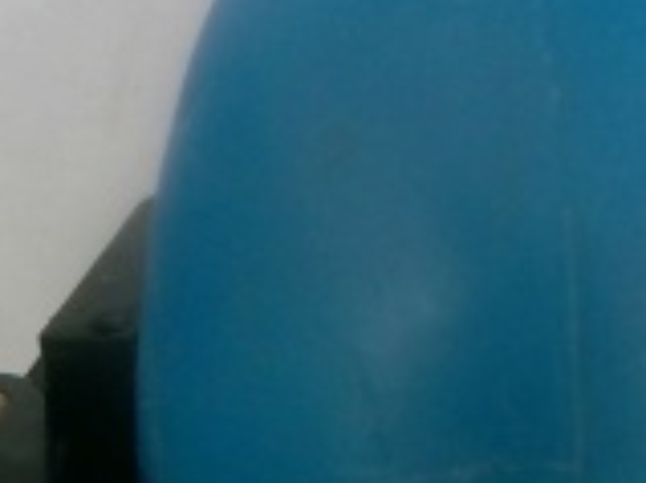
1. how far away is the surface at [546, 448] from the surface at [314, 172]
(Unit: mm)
I get 28 mm.
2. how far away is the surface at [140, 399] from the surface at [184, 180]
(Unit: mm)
I get 20 mm.
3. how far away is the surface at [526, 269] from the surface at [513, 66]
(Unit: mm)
I get 17 mm.
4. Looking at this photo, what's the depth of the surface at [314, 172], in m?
0.073 m, roughly.
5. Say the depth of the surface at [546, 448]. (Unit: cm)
Maybe 6.5 cm.
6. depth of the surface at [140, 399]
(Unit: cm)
About 8.0 cm from the camera.
